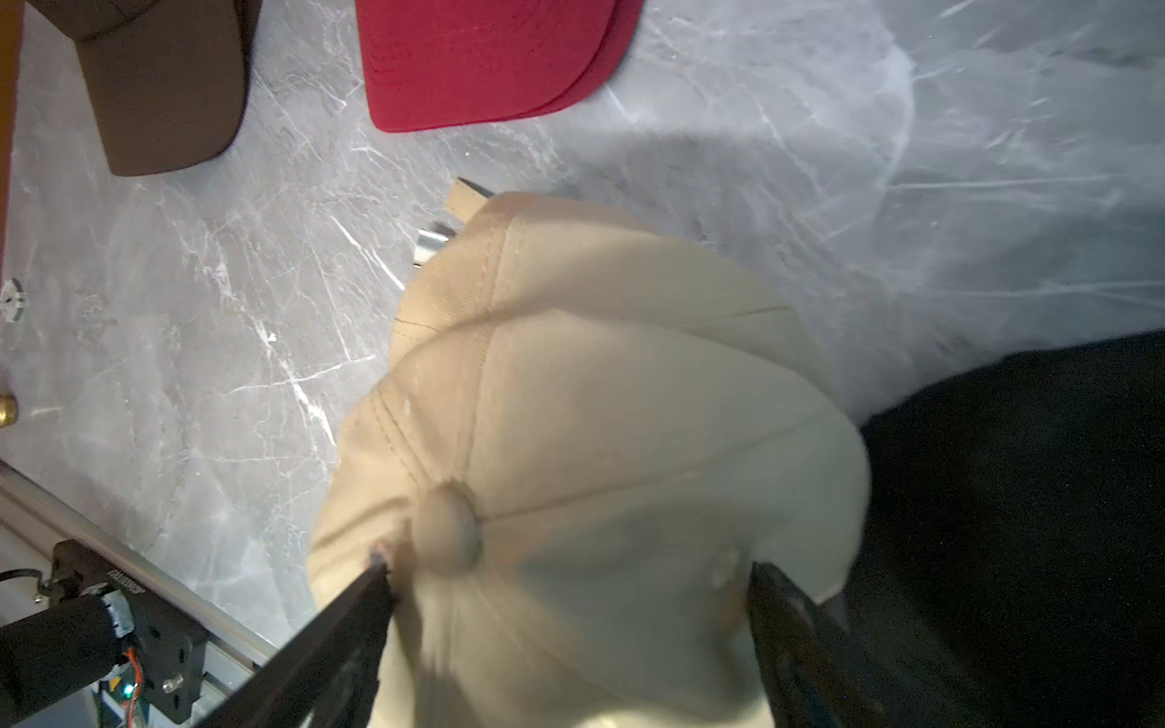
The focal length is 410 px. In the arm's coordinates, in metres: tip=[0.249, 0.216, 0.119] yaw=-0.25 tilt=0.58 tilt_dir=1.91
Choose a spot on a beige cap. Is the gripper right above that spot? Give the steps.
Beige cap: at (601, 441)
Spot straight below the gripper: (648, 471)
Error right in the picture ≈ 0.008 m, ignoring height (the point only appears left of the landing spot because of the viewpoint)
Error up in the picture ≈ 0.034 m
Picture right, in the arm's axes = (cos(yaw), sin(yaw)) = (cos(-0.25), sin(-0.25)) = (0.969, -0.247)
Picture up, in the arm's axes = (-sin(yaw), cos(yaw)) = (0.247, 0.969)
Move = error right × picture right + error up × picture up = 0.008 × (0.969, -0.247) + 0.034 × (0.247, 0.969) = (0.016, 0.031) m
New position = tip + move = (0.249, 0.216) + (0.016, 0.031) = (0.265, 0.247) m
Distance to move = √(0.016² + 0.031²) = 0.035 m
Lined up (within 0.02 m)? 0.035 ≥ 0.02, so no
